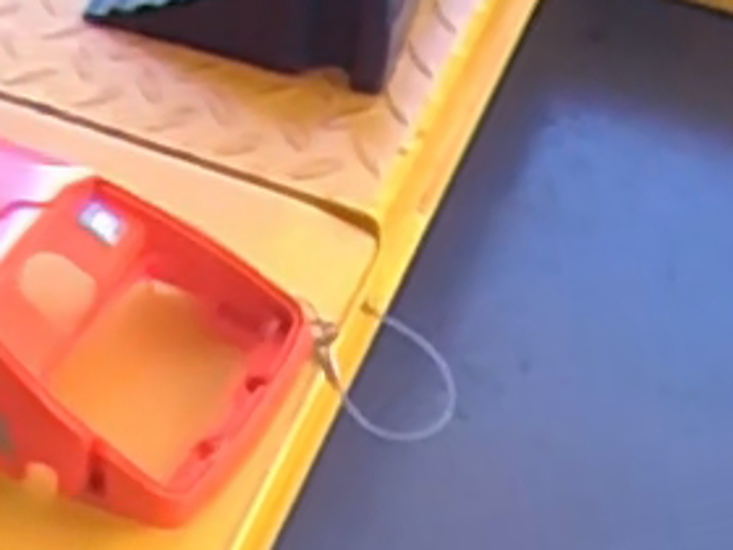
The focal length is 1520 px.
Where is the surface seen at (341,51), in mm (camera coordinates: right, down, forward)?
(-13, -115, 778)

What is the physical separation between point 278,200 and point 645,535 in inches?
11.31

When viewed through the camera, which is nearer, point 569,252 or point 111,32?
point 111,32

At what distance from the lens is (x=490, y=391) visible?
913mm

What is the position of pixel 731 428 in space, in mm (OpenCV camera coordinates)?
(213, 89, 906)

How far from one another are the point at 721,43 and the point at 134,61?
48.0cm

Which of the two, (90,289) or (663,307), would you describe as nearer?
(90,289)

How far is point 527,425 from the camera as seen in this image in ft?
2.97

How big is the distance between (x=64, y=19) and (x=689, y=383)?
427mm

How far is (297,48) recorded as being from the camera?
792 mm

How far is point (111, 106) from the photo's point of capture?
0.79 m

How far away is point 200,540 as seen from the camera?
624 mm

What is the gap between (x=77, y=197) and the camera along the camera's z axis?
0.66 m

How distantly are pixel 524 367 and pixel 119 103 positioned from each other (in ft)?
0.99

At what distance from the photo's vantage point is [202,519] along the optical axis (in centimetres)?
62.5

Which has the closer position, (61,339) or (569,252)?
(61,339)

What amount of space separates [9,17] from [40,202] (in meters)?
0.20

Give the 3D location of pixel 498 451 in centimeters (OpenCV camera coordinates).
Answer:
(7.6, 10.1, 88.9)

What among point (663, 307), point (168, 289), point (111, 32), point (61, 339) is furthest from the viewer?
point (663, 307)

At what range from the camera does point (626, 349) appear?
0.94m

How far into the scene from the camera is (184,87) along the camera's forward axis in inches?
31.35

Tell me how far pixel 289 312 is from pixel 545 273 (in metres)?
0.34

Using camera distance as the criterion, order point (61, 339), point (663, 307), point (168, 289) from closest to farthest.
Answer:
point (61, 339), point (168, 289), point (663, 307)
